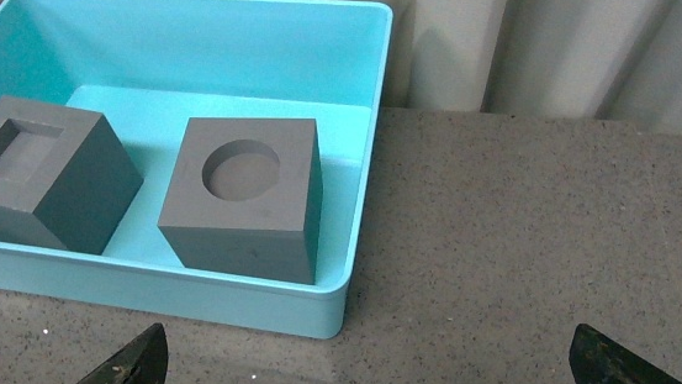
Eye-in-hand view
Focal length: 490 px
The box at pixel x=154, y=61 appears at a camera distance of 442 millimeters.
Aligning the TCP with the square-recess cube at pixel x=42, y=174 requires a shift to the left.
Along the gripper's pointing direction, the square-recess cube at pixel x=42, y=174 lies ahead of the fingertips by 219 millimeters.
To center on the box at pixel x=154, y=61, the arm must translate left.
